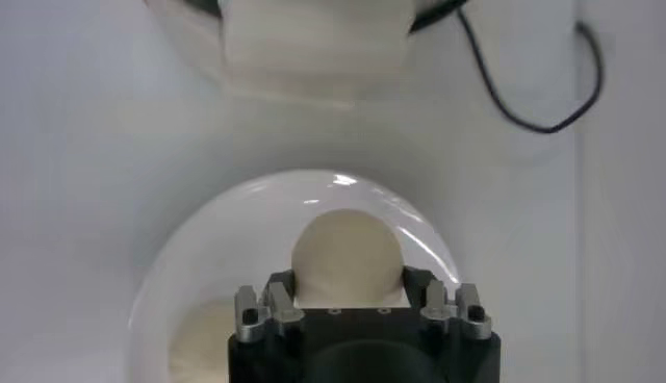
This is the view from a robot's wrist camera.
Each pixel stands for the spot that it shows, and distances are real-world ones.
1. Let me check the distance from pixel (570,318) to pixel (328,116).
~14.4 in
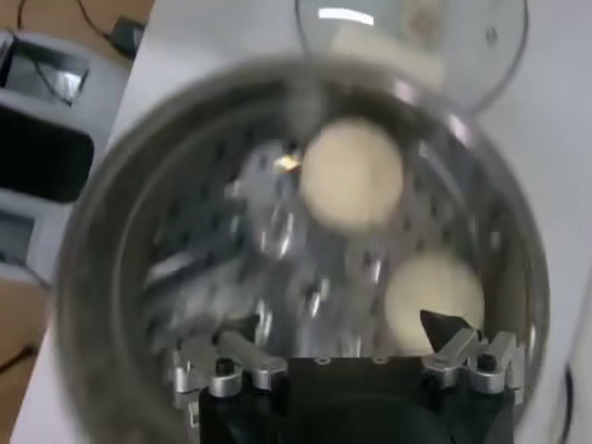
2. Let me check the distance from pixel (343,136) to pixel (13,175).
~32.7 in
